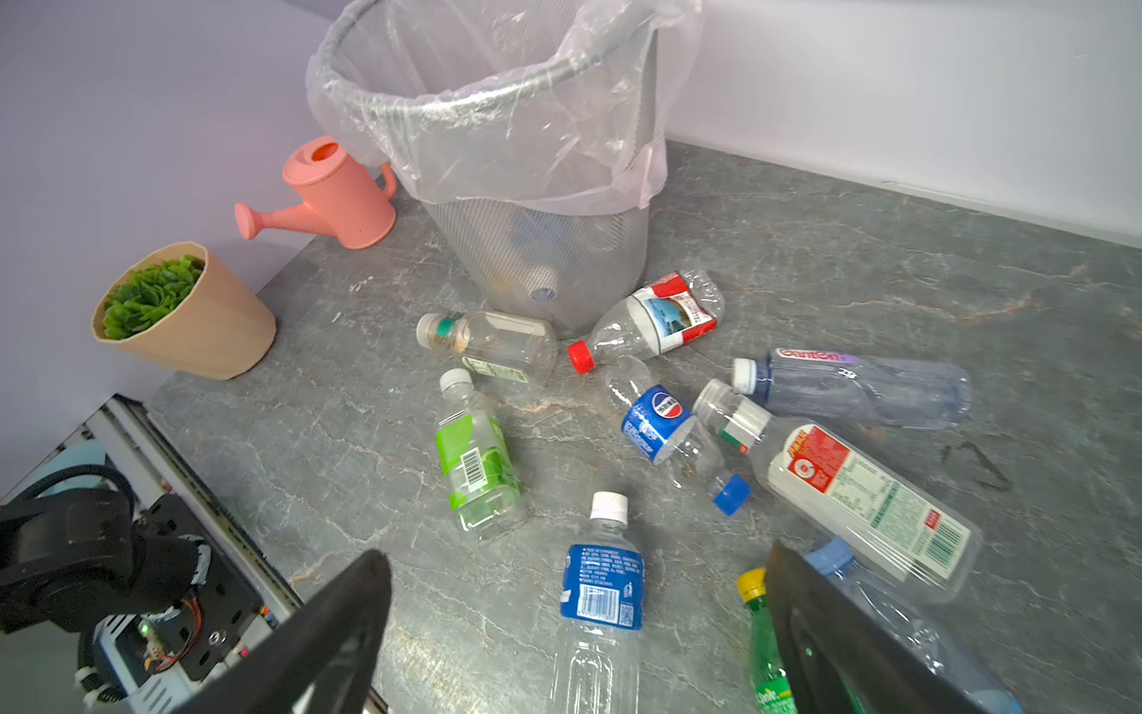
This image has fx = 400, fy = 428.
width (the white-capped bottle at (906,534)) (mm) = 61
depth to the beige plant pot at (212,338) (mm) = 480
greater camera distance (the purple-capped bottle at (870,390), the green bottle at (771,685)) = purple-capped bottle
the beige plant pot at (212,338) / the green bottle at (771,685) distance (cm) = 64.1
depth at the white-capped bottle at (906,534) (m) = 0.276
